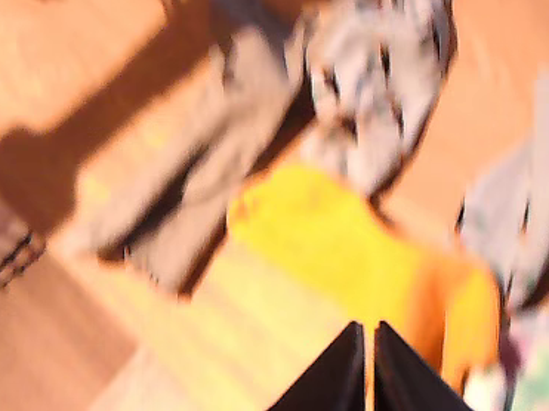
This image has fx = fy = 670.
<question>How far is it from the yellow sock at <335, 244> over to the grey socks at <193, 176>, in centimetres? Number only.</question>
<answer>12</answer>
<question>How far apart, point to point, are the printed socks at <385, 64> and the spot at pixel <132, 376>, in centimetres? Number only.</question>
<answer>102</answer>
<question>Looking at this photo, what's the depth of the grey socks at <193, 176>, in centimetres? Number only.</question>
<answer>46</answer>
<question>Give me the direct distance from the spot at pixel <73, 39> to the spot at pixel <474, 176>. Use centimetres. Number only.</question>
<answer>35</answer>
<question>Estimate depth: the printed socks at <385, 64>. Use centimetres. Number only.</question>
<answer>42</answer>
<question>How much greater is the camera distance to the spot at pixel <8, 101> than to the spot at pixel <281, 117>, in centimetres? Number only.</question>
<answer>13</answer>
<question>Quick one: depth of the yellow sock at <335, 244>, in centimetres? Number only.</question>
<answer>38</answer>
